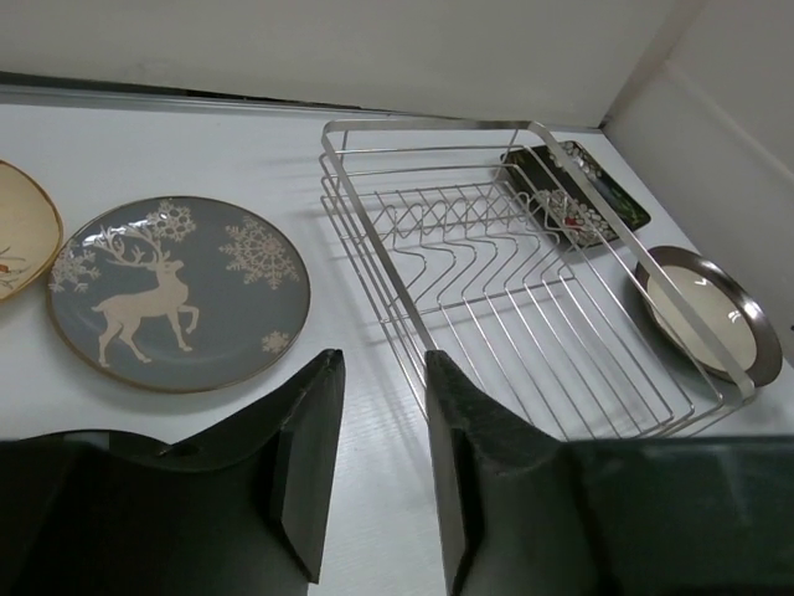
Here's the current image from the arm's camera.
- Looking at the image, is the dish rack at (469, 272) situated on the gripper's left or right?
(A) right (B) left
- (A) right
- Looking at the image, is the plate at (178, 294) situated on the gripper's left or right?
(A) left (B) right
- (A) left
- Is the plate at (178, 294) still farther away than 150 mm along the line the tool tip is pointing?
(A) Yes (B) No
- (A) Yes
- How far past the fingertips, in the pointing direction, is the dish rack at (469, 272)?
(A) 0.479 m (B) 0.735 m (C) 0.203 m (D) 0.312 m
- (D) 0.312 m
